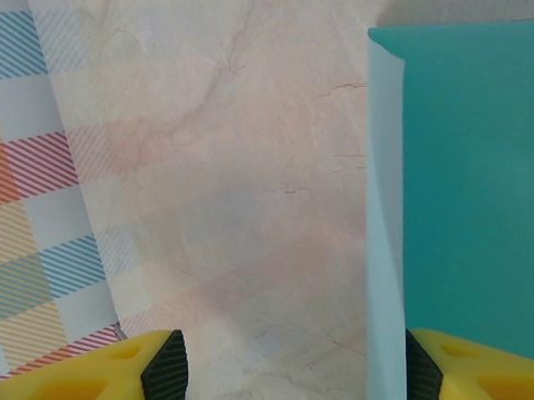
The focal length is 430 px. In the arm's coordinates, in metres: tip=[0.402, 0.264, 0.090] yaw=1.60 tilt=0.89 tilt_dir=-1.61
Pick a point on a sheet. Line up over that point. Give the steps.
Sheet: at (506, 200)
Going straight down, the gripper lands at: (472, 239)
Error right in the picture: about 0.007 m
Error up in the picture: about 0.017 m
Picture right, in the arm's axes = (cos(yaw), sin(yaw)) = (cos(1.60), sin(1.60)) = (-0.029, 1.000)
Picture up, in the arm's axes = (-sin(yaw), cos(yaw)) = (-1.000, -0.029)
Move = error right * picture right + error up * picture up = 0.007 * (-0.029, 1.000) + 0.017 * (-1.000, -0.029) = (-0.017, 0.007) m
New position = tip + move = (0.402, 0.264) + (-0.017, 0.007) = (0.385, 0.271) m
Length of the move = sqrt((-0.017)^2 + 0.007^2) = 0.018 m
Lined up before moving (within 0.02 m)? 0.018 < 0.02, so yes
